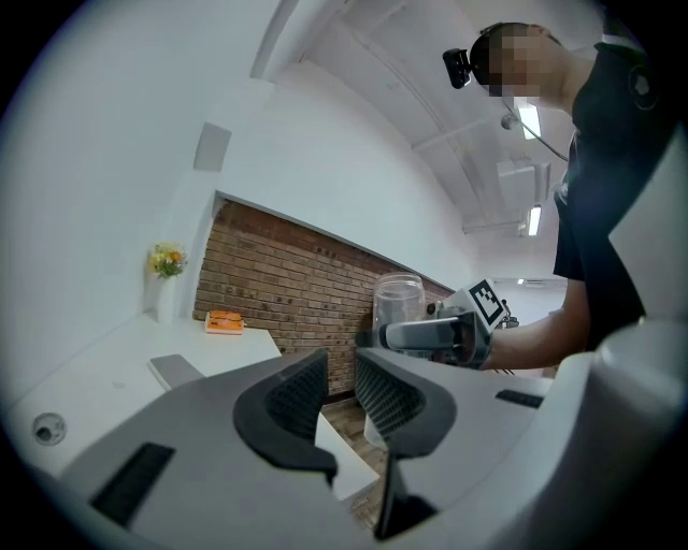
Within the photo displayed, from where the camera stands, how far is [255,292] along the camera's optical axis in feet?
2.995

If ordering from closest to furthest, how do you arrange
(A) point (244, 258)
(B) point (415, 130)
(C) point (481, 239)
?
(A) point (244, 258)
(B) point (415, 130)
(C) point (481, 239)

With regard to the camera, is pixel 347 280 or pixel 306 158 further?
pixel 347 280

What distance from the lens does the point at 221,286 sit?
31.57 inches

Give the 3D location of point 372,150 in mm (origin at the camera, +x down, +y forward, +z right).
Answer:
(-1138, 1278, 264)

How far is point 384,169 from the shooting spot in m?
1.371

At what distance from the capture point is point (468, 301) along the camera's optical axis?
6.44 inches

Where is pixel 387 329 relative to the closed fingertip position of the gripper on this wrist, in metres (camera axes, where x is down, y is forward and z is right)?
(-0.003, 0.030, 0.031)

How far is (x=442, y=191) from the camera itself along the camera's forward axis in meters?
2.214

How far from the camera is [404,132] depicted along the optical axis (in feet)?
5.093

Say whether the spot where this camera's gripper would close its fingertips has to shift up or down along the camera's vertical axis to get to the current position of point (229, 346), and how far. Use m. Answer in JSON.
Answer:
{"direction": "down", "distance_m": 0.207}

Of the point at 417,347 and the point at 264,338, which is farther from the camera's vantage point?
the point at 264,338

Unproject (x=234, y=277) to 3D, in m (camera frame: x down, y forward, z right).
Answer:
(0.023, 0.845, -0.636)

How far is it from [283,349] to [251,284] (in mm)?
492

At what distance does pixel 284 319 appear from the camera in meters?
1.017

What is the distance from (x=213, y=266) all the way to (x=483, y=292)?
1.097m

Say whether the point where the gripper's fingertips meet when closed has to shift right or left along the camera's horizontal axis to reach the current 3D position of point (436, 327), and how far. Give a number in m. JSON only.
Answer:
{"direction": "right", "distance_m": 0.085}

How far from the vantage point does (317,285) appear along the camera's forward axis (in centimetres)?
115.9

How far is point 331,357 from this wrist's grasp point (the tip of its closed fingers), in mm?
1296

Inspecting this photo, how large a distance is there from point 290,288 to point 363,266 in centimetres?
66.7

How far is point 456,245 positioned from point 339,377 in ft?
9.166

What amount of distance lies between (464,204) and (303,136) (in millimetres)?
3030

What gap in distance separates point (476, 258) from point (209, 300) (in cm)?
528.2

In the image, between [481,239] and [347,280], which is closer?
[347,280]

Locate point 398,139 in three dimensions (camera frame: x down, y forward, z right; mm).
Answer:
(-1587, 1531, 638)

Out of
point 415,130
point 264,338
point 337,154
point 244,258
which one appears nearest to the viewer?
point 264,338

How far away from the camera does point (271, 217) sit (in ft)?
3.140
